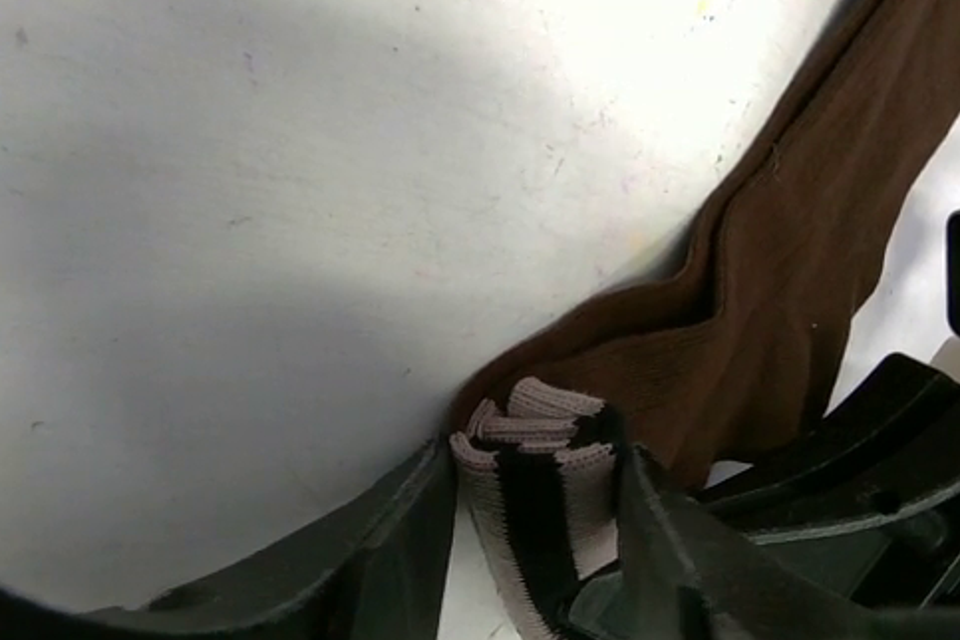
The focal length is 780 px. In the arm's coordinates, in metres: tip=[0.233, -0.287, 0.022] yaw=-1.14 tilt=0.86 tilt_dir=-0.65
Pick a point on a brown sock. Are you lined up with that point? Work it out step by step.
Brown sock: at (714, 358)
Going straight down, the gripper lands at: (532, 457)
Gap right in the picture: about 0.060 m
Gap up in the picture: about -0.002 m
Picture right, in the arm's axes = (cos(yaw), sin(yaw)) = (cos(-1.14), sin(-1.14)) = (0.418, -0.909)
Picture up, in the arm's axes = (-sin(yaw), cos(yaw)) = (0.909, 0.418)
Move = gap right * picture right + gap up * picture up = 0.060 * (0.418, -0.909) + (-0.002) * (0.909, 0.418) = (0.023, -0.055) m
Target = tip + move = (0.233, -0.287) + (0.023, -0.055) = (0.256, -0.342) m
Length of the move = sqrt(0.023^2 + (-0.055)^2) = 0.060 m
Lined up (within 0.02 m)? 0.060 >= 0.02, so no
